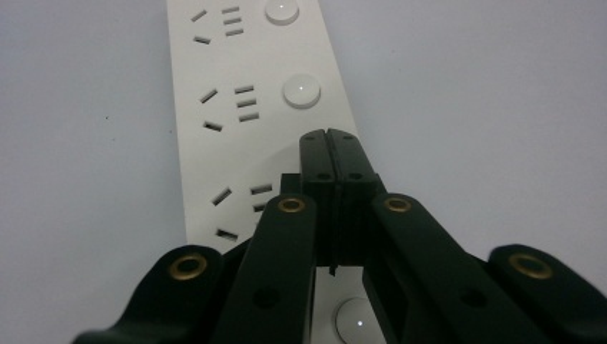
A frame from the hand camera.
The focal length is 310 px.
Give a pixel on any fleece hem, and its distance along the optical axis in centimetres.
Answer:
I can't tell, because I don't see any fleece hem.
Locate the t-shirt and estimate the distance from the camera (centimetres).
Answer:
I can't see the t-shirt here.
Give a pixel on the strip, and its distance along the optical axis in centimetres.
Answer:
(236, 122), 12 cm
